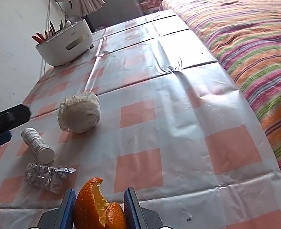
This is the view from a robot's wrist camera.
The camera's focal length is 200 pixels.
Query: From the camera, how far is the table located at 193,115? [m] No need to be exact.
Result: 0.26 m
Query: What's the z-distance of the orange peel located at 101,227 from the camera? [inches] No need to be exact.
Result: 3 in
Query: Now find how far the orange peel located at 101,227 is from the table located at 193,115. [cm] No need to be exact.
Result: 21 cm
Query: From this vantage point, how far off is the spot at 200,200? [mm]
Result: 170 mm
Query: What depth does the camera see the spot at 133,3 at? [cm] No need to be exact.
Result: 186 cm
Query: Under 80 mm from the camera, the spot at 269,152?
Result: no
